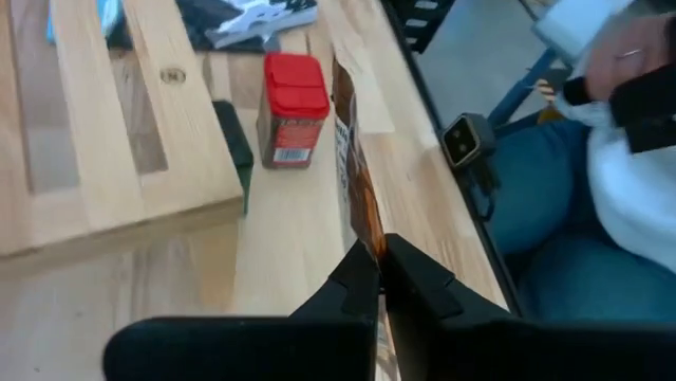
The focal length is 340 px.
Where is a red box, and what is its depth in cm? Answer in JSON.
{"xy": [294, 102], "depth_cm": 26.7}
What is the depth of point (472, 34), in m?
1.944
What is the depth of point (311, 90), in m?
0.279
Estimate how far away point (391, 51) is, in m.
0.495
